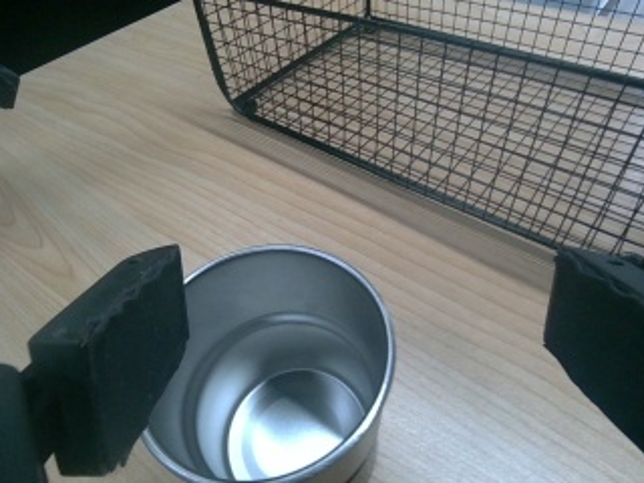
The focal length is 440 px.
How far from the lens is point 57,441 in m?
0.061

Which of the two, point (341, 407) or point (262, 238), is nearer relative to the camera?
point (341, 407)

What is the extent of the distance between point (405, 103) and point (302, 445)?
10.68 inches

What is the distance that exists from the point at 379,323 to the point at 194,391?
0.268ft

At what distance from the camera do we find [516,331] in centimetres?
21.5

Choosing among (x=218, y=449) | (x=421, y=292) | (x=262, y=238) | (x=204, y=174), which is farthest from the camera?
(x=204, y=174)

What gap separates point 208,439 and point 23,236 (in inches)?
8.41

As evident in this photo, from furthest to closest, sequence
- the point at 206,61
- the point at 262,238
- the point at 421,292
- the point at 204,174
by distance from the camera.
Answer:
the point at 206,61, the point at 204,174, the point at 262,238, the point at 421,292

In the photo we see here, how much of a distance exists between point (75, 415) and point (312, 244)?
0.208 meters

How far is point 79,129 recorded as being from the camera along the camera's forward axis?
1.249 feet

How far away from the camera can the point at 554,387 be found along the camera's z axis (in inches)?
7.68

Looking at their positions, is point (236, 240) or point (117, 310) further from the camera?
point (236, 240)

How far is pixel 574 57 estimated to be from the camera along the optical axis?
383 mm

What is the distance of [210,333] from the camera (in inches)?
6.66

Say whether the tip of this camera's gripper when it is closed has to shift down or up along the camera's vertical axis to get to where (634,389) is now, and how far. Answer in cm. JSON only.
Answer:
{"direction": "down", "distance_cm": 1.8}

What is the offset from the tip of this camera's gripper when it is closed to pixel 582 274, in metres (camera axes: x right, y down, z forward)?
(0.039, 0.000, -0.031)

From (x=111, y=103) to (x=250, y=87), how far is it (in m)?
0.130

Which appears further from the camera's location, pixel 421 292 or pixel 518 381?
pixel 421 292

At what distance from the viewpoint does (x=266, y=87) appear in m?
0.389

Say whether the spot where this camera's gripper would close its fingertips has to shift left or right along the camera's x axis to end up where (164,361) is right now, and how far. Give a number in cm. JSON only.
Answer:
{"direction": "left", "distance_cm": 4.0}

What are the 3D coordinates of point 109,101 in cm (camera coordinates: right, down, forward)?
(-19.8, -13.0, 40.8)

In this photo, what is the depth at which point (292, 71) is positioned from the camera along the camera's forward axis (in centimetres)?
40.7

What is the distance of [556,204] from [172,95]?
333 millimetres

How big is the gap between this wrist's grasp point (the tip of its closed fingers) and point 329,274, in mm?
42

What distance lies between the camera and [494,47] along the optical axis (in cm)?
20.3

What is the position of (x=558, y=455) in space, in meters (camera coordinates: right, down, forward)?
(0.097, 0.088, 0.177)

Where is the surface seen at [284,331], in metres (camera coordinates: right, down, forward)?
(-0.016, 0.038, 0.186)
